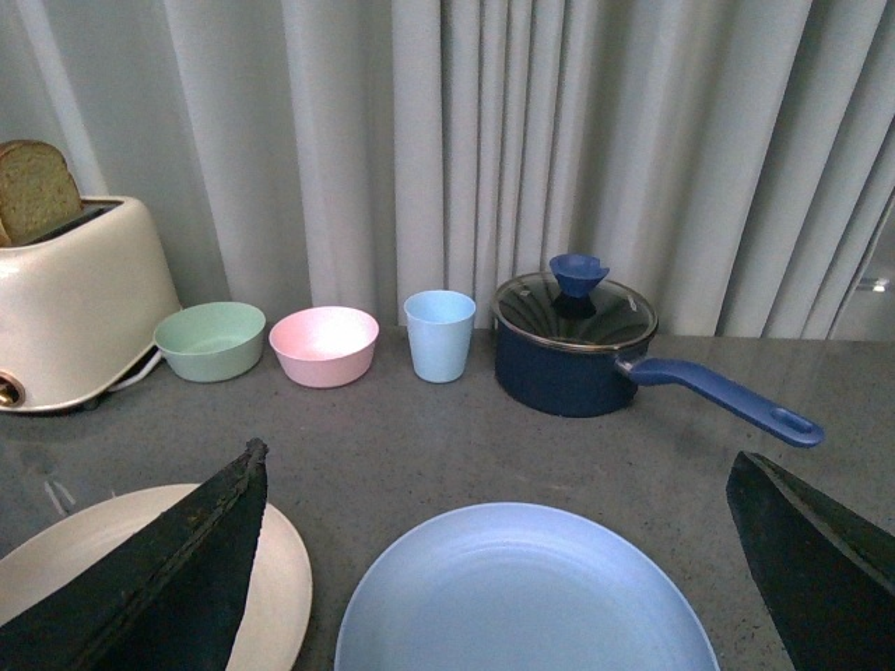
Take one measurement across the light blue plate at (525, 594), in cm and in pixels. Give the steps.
Physical size ≈ 20.7 cm
Opposite edges: (358, 586), (676, 586)
Apparent size = 676 - 358 = 318 px
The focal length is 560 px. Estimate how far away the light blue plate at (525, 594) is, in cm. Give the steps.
Depth = focal length * physical size / apparent size = 560 * 20.7 / 318 = 36.5 cm
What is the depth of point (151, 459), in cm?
49.5
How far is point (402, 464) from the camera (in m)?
0.497
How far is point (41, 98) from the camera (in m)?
0.603
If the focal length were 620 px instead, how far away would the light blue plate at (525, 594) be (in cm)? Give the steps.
Depth = focal length * physical size / apparent size = 620 * 20.7 / 318 = 40.4 cm
